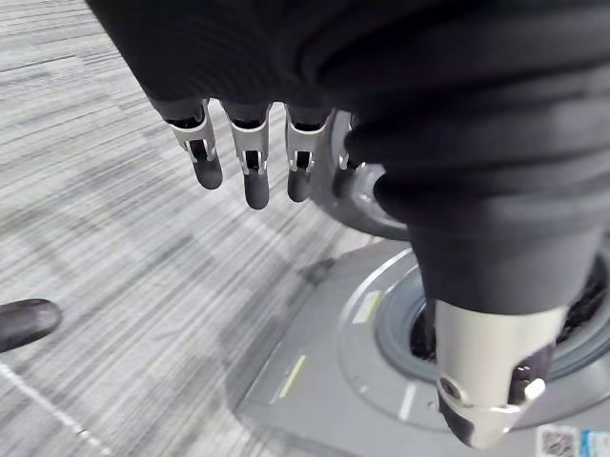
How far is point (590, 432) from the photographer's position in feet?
0.767

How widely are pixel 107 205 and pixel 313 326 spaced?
0.496 m

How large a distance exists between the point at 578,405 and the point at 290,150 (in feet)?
1.109

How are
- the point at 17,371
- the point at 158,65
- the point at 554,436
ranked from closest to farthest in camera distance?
1. the point at 158,65
2. the point at 554,436
3. the point at 17,371

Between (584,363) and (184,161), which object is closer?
(584,363)

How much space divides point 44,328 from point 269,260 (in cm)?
42.4

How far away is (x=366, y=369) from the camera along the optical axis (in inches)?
17.92

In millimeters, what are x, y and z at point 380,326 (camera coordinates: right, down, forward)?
(126, 163, 524)

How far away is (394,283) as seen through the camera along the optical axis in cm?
61.4

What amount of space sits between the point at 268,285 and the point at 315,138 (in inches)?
23.67

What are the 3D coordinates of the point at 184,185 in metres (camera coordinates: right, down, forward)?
(-0.290, -0.117, 0.657)

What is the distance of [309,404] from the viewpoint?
0.473 metres

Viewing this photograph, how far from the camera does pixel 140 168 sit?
60.7 cm

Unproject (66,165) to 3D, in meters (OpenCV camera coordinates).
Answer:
(-0.448, -0.130, 0.528)

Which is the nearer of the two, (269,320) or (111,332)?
(111,332)

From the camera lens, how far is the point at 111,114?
0.604 meters

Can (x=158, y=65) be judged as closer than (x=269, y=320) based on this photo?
Yes

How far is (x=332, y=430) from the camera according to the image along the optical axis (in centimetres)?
39.9

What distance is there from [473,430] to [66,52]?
0.860 m

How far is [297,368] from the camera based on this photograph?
0.575 m

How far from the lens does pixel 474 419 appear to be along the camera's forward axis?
2.58 inches

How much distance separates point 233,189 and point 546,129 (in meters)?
0.739

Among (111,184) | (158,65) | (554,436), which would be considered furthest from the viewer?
(111,184)
